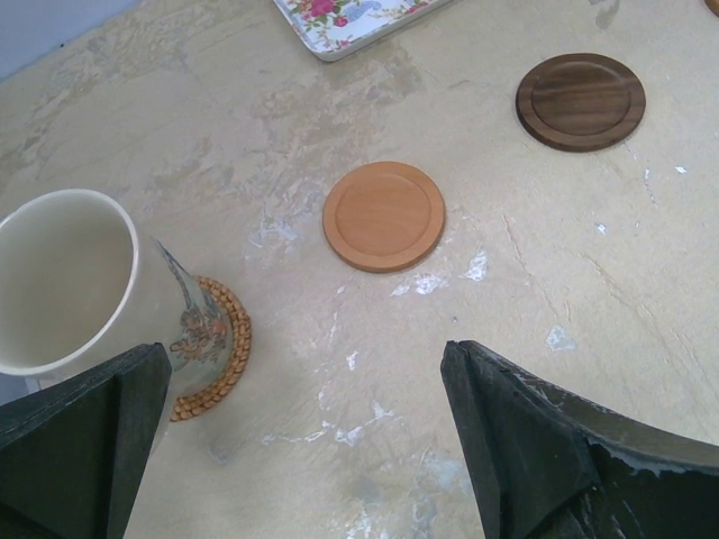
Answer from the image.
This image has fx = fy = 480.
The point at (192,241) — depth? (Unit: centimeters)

Looks like 38.1 cm.

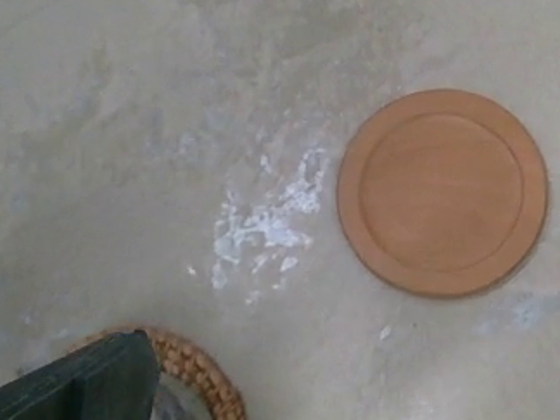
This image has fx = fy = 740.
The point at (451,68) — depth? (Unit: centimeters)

Looks like 32.4 cm.

